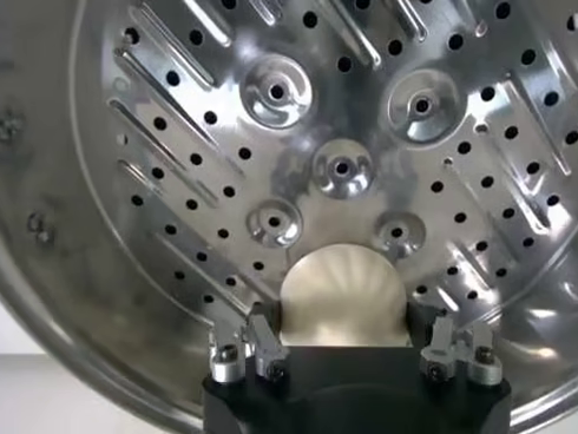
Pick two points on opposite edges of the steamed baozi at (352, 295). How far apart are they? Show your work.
Real span ≈ 7.6 cm
Edges: (280, 295), (406, 295)
Apparent span = 406 - 280 = 126 px
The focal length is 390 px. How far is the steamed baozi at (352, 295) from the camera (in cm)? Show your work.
Depth = focal length · real span / apparent span = 390 · 7.6 / 126 = 23.5 cm
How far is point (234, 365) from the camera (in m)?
0.143
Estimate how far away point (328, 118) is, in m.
0.196
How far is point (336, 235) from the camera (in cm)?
22.9
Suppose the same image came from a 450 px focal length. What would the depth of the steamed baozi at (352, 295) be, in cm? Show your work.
Depth = focal length · real span / apparent span = 450 · 7.6 / 126 = 27.1 cm
